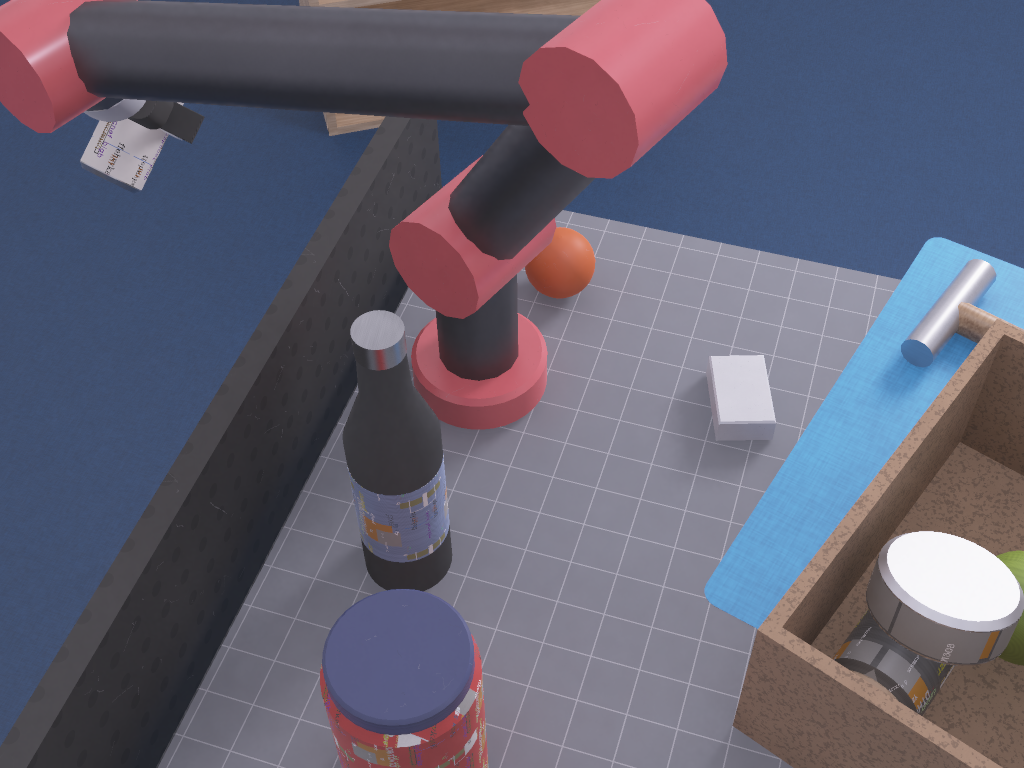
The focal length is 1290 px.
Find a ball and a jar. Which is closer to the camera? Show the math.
Ball: at (562, 265), depth ~ 100.8 cm
Jar: at (404, 684), depth ~ 66.4 cm
Compare the depths: 66.4 < 100.8
Closer: jar
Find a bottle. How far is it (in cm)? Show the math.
Position in the image: (395, 462)
Opposite edges: (345, 455), (441, 446)
Apparent size = sqrt((441 - 345)**2 + (455 - 446)**2) = 96 px
True size ~ 5.7 cm
Distance from the camera = focal length * true size / apparent size = 1290 * 5.7 / 96 = 76.6 cm
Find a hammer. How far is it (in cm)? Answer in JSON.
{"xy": [953, 315], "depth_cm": 99.8}
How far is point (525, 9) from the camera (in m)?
2.539
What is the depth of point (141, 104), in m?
0.943
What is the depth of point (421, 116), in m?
0.735
